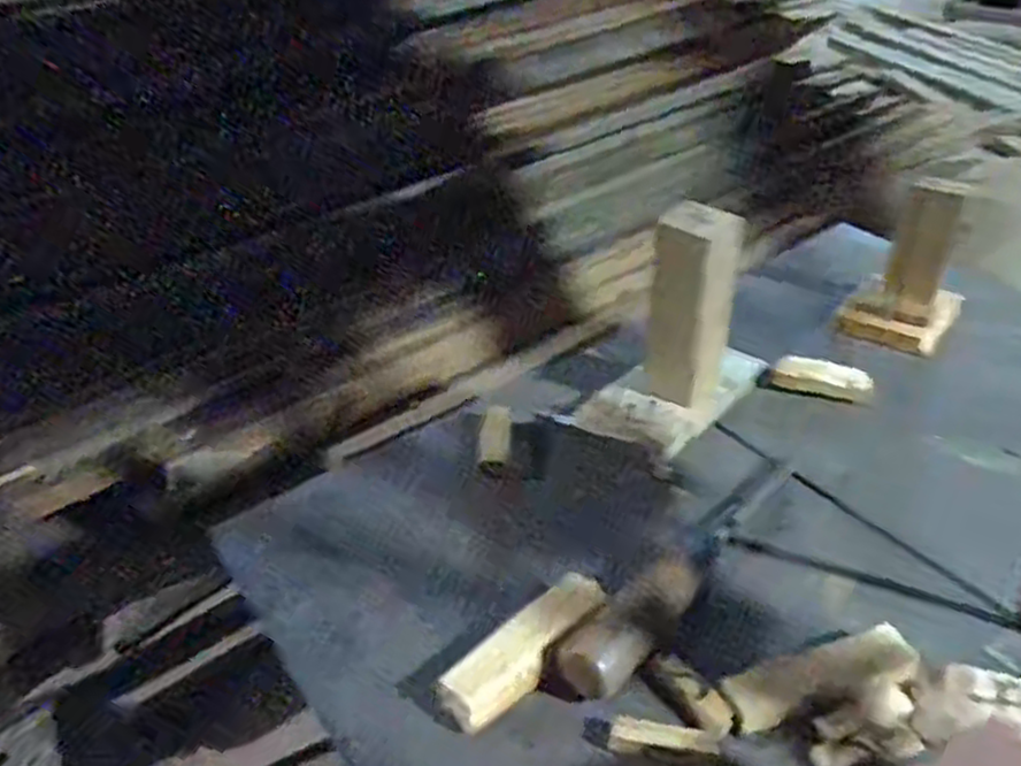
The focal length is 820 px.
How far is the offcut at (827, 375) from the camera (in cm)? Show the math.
Edges: (769, 368), (874, 388)
Real size ≈ 7.7 cm
Size in the image = √((874 − 769)² + (388 − 368)²) = 107 px
Distance from the camera = focal length × real size ÷ size in the image = 820 × 7.7 ÷ 107 = 59.0 cm
